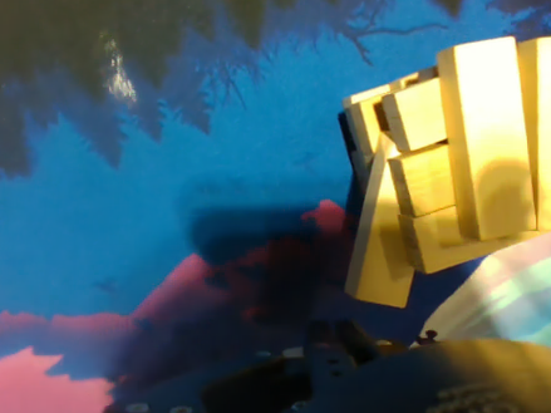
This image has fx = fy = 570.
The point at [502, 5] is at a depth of 31.4 cm.
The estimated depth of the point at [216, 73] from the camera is 28.4 cm.
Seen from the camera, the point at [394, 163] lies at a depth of 23.9 cm.
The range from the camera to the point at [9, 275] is 27.2 cm.
